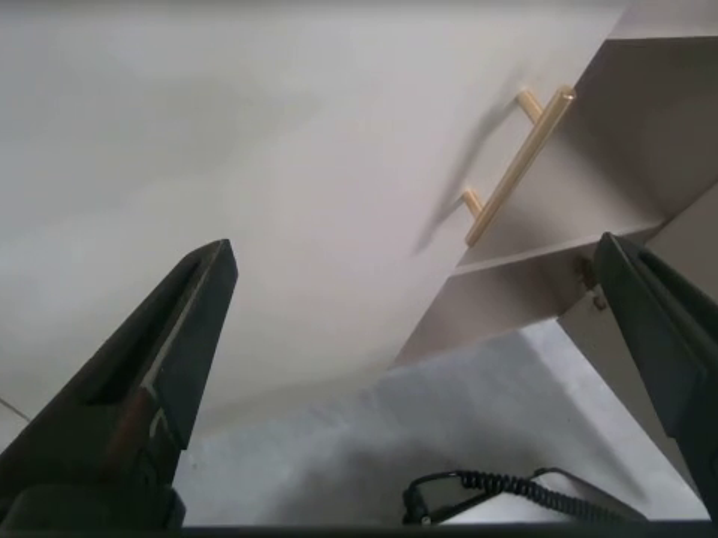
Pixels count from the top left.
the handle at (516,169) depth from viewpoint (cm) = 30.8
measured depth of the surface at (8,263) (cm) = 22.1
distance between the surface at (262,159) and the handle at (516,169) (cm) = 16.8
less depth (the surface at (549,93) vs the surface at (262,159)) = surface at (262,159)
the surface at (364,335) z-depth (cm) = 53.4
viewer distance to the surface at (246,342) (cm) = 42.3
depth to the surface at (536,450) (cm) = 85.7
